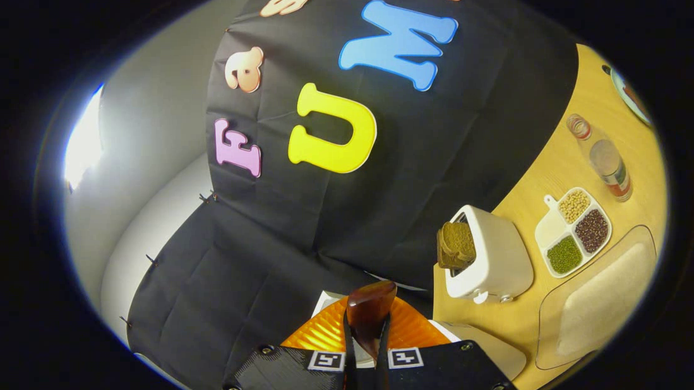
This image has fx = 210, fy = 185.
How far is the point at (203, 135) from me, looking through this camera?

188.5 cm.

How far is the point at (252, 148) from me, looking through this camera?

78.3 cm.

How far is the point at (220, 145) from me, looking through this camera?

83.1 cm.

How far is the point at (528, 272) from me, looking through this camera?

24.5 cm.

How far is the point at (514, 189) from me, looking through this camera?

42.0 cm.

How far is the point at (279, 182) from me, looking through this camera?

80.6 cm.

